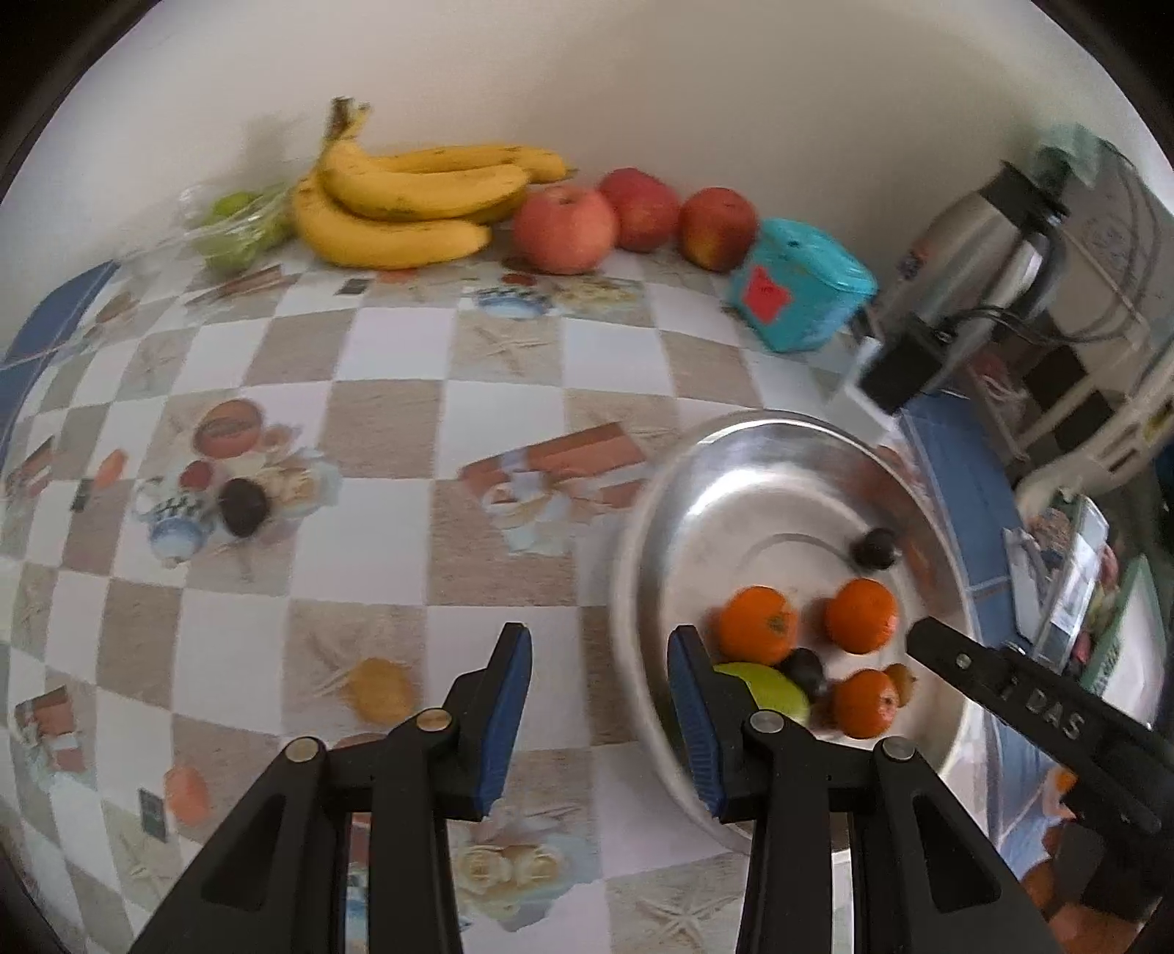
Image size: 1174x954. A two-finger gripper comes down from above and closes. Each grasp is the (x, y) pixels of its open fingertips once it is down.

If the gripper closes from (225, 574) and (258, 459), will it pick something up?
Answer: Yes

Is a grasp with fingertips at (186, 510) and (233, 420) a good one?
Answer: No

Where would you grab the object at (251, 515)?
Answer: [[219, 551], [281, 476]]

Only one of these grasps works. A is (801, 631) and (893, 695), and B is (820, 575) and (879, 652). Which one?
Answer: B

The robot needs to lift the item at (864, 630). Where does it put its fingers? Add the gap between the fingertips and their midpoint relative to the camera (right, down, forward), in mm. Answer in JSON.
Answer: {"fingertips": [[803, 578], [888, 648]], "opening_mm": 72, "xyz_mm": [138, 53, 212]}

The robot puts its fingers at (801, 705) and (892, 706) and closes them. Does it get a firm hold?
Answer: Yes

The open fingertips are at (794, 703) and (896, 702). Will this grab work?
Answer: Yes

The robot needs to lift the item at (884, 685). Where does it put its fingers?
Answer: [[809, 674], [881, 742]]

